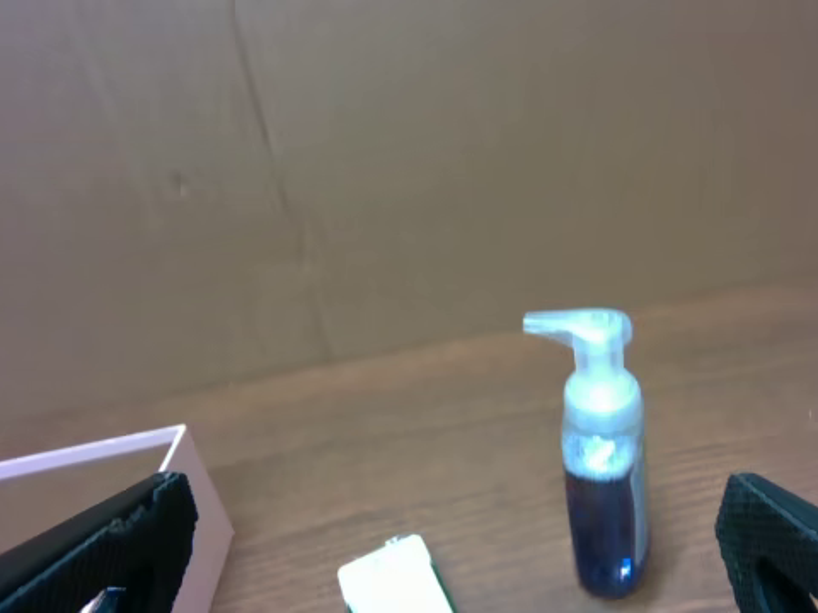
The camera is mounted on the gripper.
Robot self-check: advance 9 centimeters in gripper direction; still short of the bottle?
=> yep
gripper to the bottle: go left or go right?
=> right
